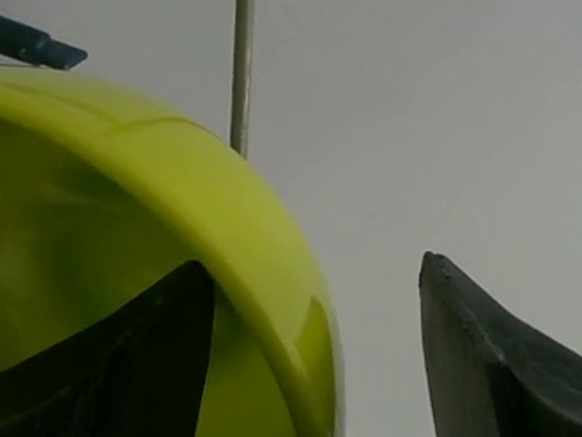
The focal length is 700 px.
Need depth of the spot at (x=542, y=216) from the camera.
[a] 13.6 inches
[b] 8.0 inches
[a]
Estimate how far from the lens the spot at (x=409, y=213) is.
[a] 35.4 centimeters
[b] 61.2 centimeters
[a]
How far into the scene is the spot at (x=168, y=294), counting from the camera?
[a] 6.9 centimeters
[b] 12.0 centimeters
[b]
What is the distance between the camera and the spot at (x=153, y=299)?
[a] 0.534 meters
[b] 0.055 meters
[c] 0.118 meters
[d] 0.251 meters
[c]
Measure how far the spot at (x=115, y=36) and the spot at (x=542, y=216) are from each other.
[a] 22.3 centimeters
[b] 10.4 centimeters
[a]
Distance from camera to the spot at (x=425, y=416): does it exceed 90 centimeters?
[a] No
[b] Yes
[a]
